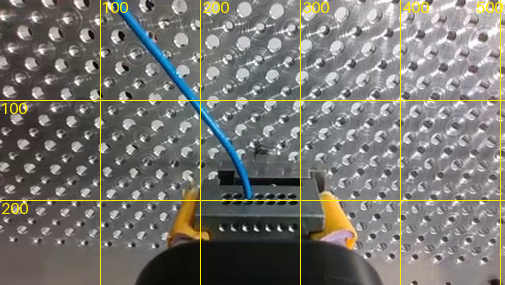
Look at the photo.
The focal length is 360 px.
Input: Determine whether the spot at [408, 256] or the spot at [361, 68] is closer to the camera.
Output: the spot at [361, 68]
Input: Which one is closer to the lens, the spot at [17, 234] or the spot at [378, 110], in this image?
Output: the spot at [378, 110]
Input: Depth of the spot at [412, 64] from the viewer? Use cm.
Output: approx. 23.7 centimeters
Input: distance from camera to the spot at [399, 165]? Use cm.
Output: approx. 26.8 centimeters
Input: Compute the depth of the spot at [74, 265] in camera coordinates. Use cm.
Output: approx. 31.8 centimeters
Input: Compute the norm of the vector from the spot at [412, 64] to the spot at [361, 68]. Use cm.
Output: approx. 3.4 centimeters
